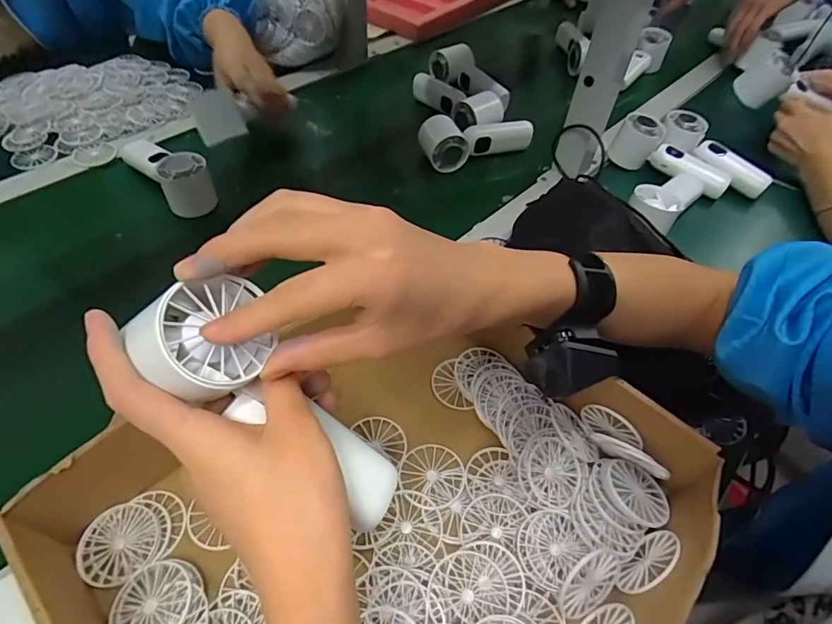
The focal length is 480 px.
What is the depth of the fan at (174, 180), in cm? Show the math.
Edge pixels: (138, 139), (208, 213)
Actual size ~ 12.3 cm
Size in pixels = sqrt((208 - 138)**2 + (213 - 139)**2) = 102 px
Depth = focal length * actual size / size in pixels = 480 * 12.3 / 102 = 57.9 cm
